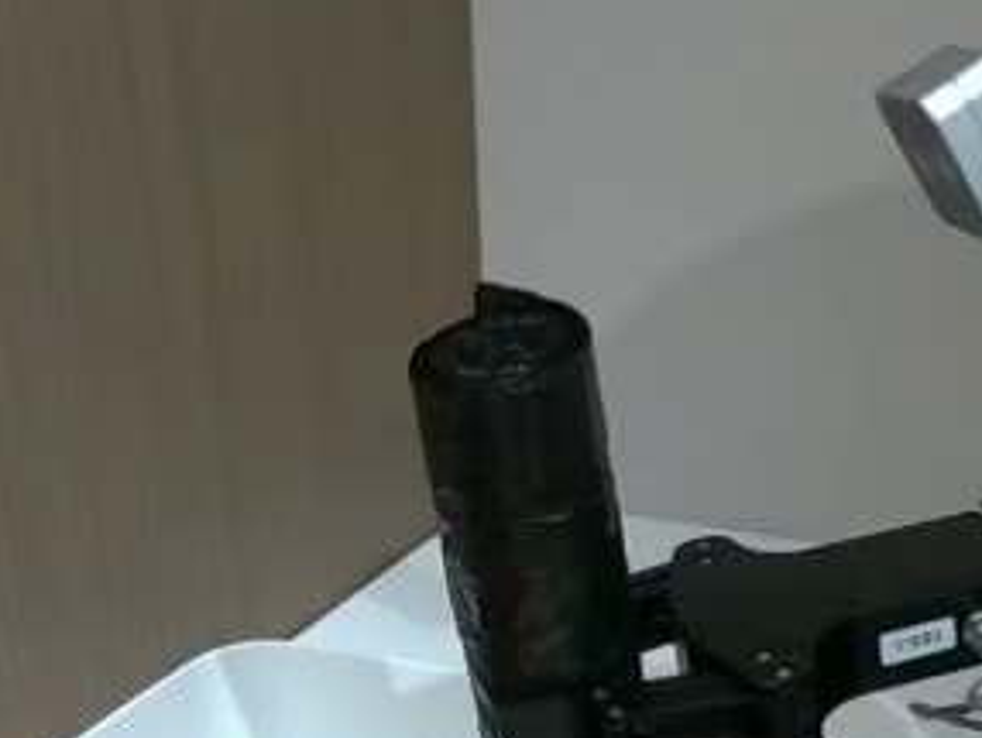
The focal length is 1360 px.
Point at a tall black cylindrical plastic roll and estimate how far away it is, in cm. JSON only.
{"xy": [513, 413], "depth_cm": 30.0}
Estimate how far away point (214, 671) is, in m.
0.556
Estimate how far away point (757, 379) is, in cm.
91.5
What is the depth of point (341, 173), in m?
0.799
